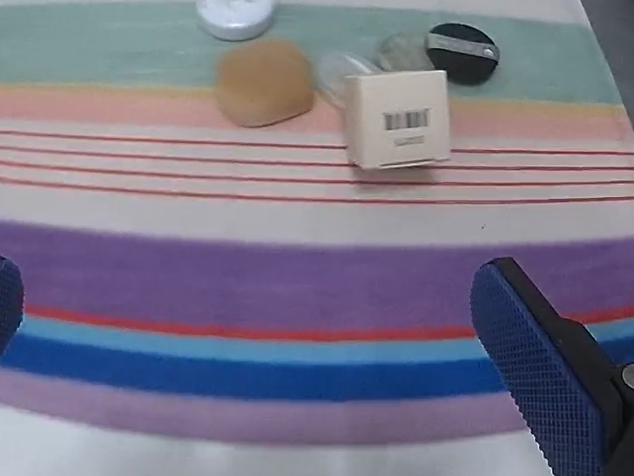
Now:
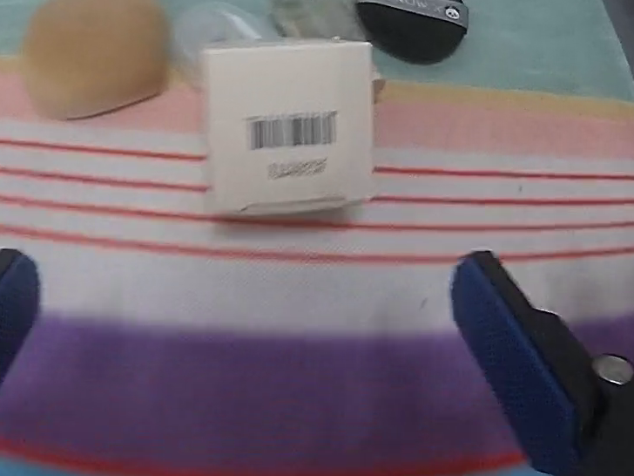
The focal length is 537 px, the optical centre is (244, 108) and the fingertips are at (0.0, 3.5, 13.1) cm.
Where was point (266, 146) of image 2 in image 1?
[393, 128]
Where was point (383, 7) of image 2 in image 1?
[444, 50]
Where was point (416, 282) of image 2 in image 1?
[480, 214]
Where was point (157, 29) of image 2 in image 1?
[306, 69]
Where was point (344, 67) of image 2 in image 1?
[432, 84]
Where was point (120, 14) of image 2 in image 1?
[283, 59]
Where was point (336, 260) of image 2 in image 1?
[429, 202]
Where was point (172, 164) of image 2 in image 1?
[326, 151]
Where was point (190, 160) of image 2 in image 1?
[336, 149]
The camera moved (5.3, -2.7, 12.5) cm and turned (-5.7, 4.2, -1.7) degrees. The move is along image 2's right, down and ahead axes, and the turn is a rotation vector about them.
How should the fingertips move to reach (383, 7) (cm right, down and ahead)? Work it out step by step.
Match in image 1: (444, 50)
Lens distortion: too large to triangulate
Depth ≈ 23.7 cm
Right of the camera ≈ 6.4 cm
Down from the camera ≈ -4.6 cm
Offset = (right, down, depth) - fingertips = (6.4, -4.6, 23.7) - (0.0, 3.5, 13.1) = (6.4, -8.1, 10.6) cm
Would the fingertips close on that exact spot? no
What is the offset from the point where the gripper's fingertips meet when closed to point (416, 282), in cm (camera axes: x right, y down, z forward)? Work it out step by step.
Match in image 1: (480, 214)
Lens distortion: significant, but it mostly cancels in the depth
With the camera's turn undone = (480, 214) rotated by (5.7, -4.2, 1.7) degrees = (429, 163)
Disparity in y = 163 - 282 = -119 px
Pixels from centre = 163 - 108 = 55 px
Depth = (focal length · move down - pixels from centre · move ahead) / disparity = (537 · (-2.7) - 55 · 12.5) / (-119) = (-1449.9 - 687.5) / (-119) = -2137.4 / (-119) = 18.0 cm
Right of the camera ≈ 6.2 cm
Down from the camera ≈ 6.3 cm
Offset = (right, down, depth) - fingertips = (6.2, 6.3, 18.0) - (0.0, 3.5, 13.1) = (6.2, 2.8, 4.9) cm
Would the fingertips close on that exact spot? no
